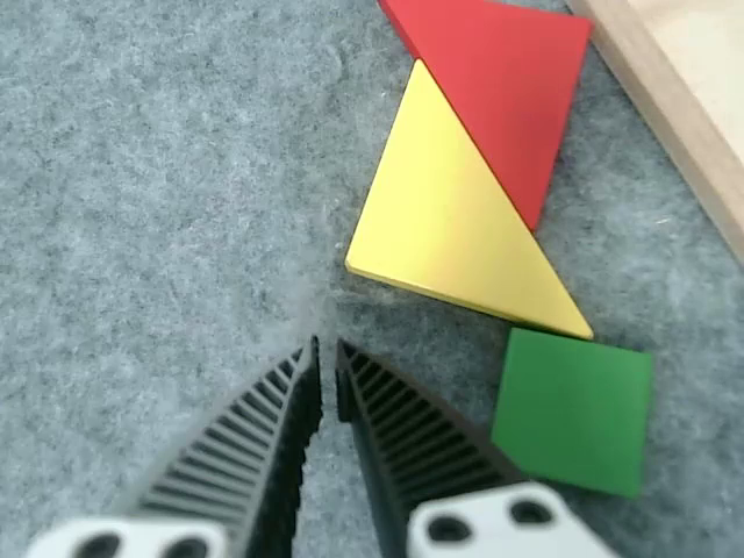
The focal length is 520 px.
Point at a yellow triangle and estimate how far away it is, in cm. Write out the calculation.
Location: (440, 233)
Endpoints: (375, 280), (506, 197)
Size in the image = sqrt((506 - 375)^2 + (280 - 197)^2) = 155 px
Physical size ≈ 4.2 cm
Distance = focal length * physical size / size in the image = 520 * 4.2 / 155 = 14.1 cm
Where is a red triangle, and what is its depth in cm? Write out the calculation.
Location: (505, 63)
Endpoints: (458, 113), (589, 24)
Size in the image = sqrt((589 - 458)^2 + (113 - 24)^2) = 158 px
Physical size ≈ 4.6 cm
Distance = focal length * physical size / size in the image = 520 * 4.6 / 158 = 15.1 cm
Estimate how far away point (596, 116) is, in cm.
15.4
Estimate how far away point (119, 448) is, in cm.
15.1
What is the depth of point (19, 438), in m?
0.156
